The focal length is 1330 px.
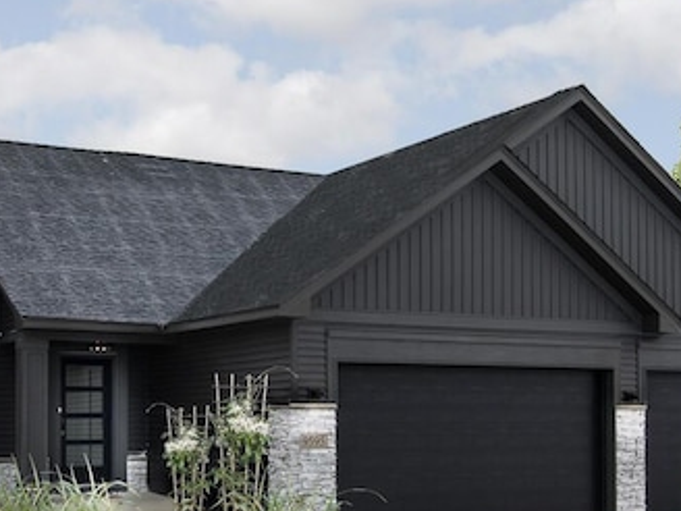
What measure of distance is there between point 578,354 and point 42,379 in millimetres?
8052

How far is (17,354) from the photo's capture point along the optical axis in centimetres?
1983

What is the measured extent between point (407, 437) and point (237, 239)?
267 inches

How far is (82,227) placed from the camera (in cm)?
2319

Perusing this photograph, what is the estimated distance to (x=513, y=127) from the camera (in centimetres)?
1968

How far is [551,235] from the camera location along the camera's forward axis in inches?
788

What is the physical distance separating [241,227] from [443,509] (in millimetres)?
7969

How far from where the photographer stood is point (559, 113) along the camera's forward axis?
20.6m

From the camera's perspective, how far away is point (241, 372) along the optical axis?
19.1 m

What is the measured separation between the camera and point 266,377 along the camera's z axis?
18064 mm

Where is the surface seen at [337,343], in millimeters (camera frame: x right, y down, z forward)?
(-47, 1190, 18052)

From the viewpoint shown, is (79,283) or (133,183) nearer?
(79,283)

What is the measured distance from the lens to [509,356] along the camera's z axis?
19609 mm

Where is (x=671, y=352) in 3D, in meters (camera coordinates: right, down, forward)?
(5.15, 1.50, 21.29)

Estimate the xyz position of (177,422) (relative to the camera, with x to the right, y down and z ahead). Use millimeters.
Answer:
(-2579, 2647, 21013)

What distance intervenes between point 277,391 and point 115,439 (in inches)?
202

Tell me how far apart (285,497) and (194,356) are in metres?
4.01

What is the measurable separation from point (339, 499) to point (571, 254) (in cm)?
521

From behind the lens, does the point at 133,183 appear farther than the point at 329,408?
Yes

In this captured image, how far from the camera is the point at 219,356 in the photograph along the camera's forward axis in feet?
65.3

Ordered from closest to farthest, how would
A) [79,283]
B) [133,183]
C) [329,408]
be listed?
[329,408]
[79,283]
[133,183]

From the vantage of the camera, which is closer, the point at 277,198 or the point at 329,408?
the point at 329,408

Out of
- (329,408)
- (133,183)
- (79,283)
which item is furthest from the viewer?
(133,183)
